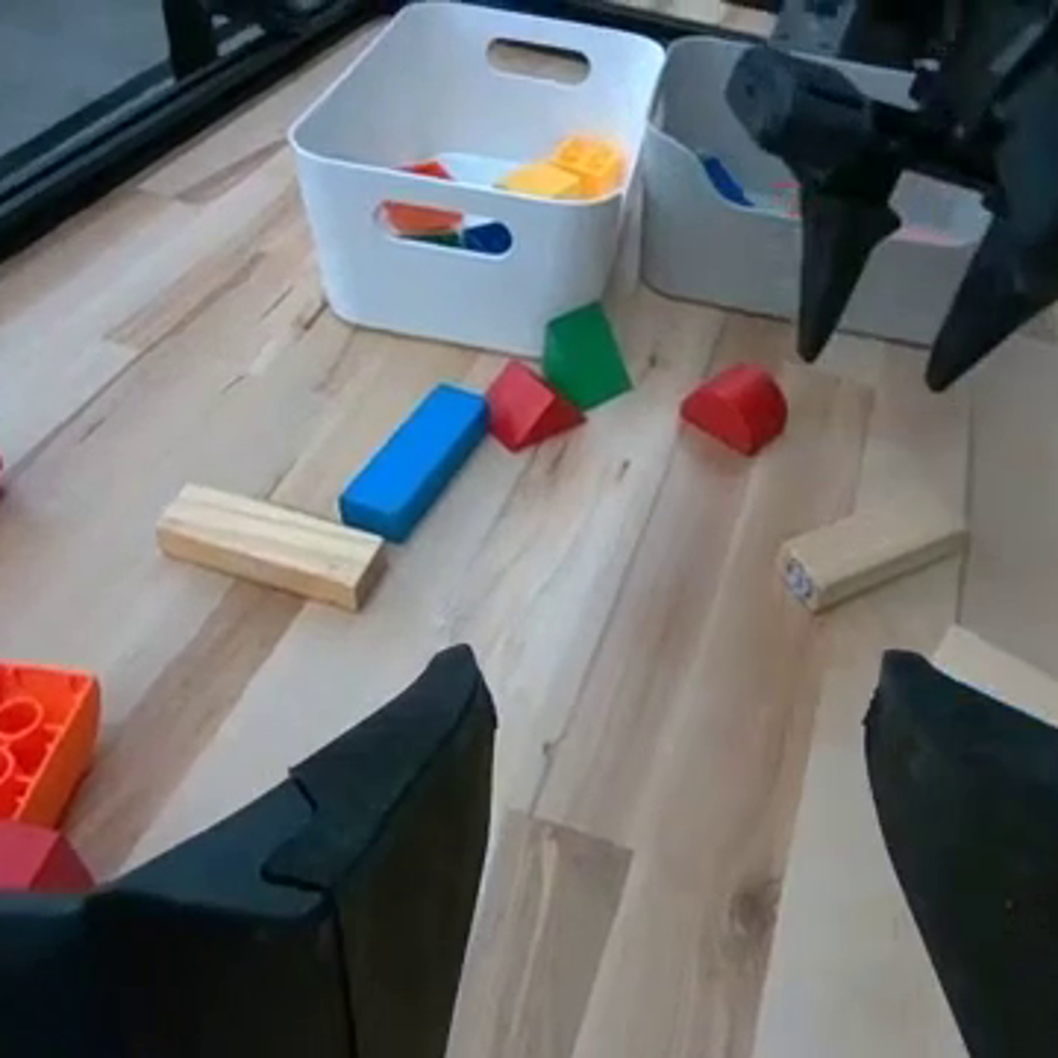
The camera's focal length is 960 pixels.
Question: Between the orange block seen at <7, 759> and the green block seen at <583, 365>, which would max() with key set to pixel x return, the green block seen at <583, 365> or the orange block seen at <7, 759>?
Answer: the green block

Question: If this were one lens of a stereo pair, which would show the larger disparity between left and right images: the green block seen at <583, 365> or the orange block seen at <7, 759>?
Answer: the orange block

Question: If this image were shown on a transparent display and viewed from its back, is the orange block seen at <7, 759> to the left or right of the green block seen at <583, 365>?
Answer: right

